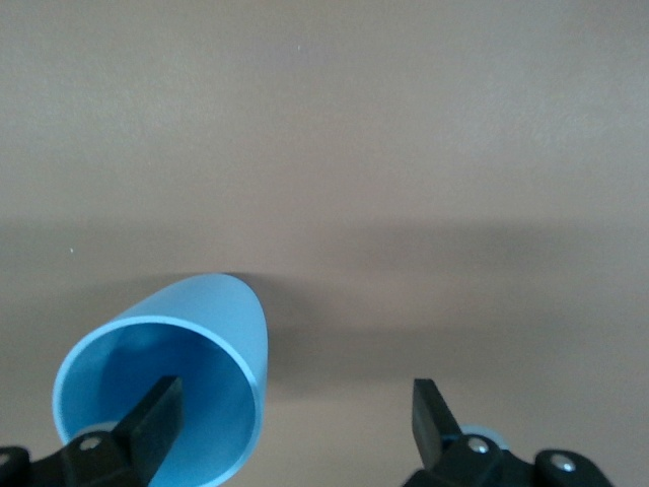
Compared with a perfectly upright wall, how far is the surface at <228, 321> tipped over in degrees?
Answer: 6°
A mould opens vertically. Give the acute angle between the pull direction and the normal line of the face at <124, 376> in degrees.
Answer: 89°
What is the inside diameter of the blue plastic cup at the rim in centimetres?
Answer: 7.3 centimetres
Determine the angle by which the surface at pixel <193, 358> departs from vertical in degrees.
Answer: 13°
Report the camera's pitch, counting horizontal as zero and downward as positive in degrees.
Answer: 79°
